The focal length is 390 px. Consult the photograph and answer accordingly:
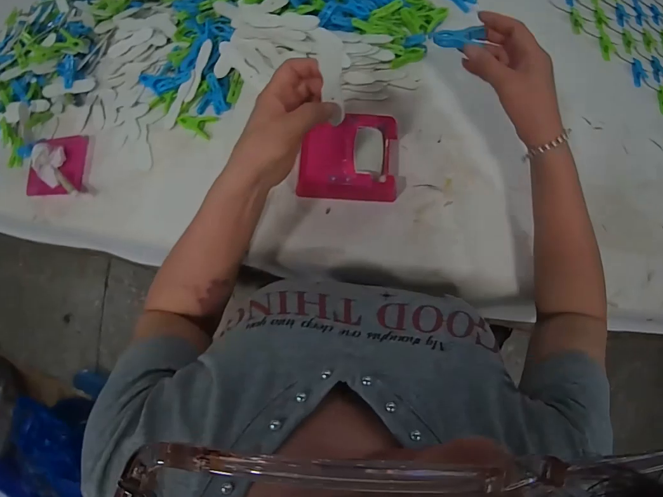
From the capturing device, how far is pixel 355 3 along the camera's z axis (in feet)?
1.46

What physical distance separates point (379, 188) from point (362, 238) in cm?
6.0

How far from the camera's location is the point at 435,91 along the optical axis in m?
0.47

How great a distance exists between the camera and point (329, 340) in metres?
0.28

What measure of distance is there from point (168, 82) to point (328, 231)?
30.1 centimetres

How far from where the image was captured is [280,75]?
32.8cm

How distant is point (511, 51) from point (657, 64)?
1.476 ft

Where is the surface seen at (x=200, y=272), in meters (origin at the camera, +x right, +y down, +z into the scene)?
(-0.128, 0.024, 0.368)

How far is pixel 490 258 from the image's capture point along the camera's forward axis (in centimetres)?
44.5

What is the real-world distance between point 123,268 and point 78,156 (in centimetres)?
85.0

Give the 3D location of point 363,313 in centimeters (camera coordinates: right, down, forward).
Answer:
(2.5, 5.1, 30.5)

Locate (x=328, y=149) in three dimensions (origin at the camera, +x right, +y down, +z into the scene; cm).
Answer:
(-0.2, -11.0, 42.7)

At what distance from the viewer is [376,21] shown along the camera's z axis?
0.46m

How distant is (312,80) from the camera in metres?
0.34

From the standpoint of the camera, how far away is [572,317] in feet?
1.09

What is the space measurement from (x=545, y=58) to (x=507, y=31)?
4.3 centimetres

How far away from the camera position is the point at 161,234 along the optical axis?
1.652 ft
